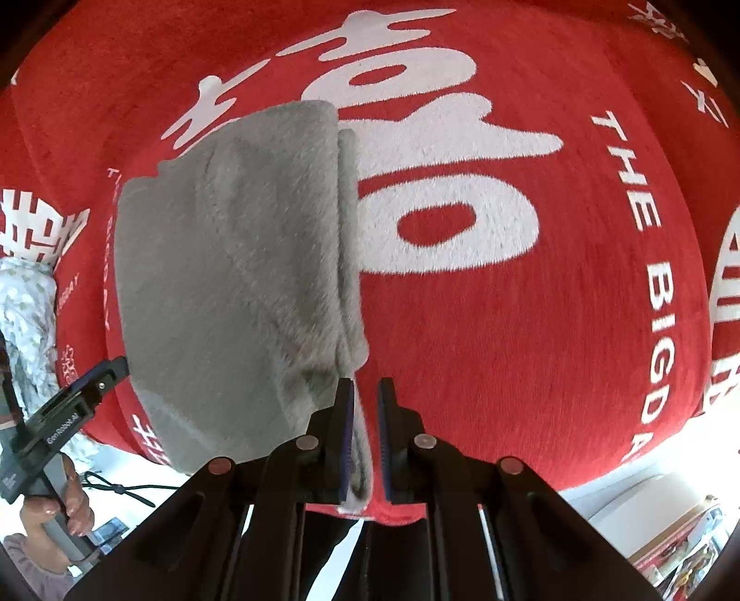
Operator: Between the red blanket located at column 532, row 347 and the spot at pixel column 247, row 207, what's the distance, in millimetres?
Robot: 189 mm
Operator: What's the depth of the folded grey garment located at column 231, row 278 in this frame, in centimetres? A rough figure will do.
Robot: 15 cm
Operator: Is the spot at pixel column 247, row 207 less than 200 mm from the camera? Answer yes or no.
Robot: yes
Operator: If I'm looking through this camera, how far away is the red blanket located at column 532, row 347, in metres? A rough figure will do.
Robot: 0.15 m
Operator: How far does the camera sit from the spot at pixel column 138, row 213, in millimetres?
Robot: 190 mm
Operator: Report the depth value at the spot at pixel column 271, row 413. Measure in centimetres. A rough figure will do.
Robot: 15 cm
